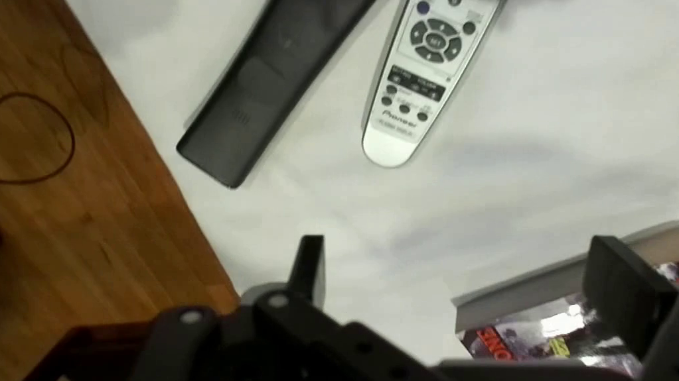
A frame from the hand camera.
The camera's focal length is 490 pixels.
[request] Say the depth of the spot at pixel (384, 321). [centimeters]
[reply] 43.9
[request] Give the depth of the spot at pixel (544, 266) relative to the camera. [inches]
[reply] 14.2
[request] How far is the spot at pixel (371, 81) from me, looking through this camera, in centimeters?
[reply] 31.9
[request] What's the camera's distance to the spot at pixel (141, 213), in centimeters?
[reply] 120.2
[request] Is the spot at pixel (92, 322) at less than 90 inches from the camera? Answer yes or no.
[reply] Yes
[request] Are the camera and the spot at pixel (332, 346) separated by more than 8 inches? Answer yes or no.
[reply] No
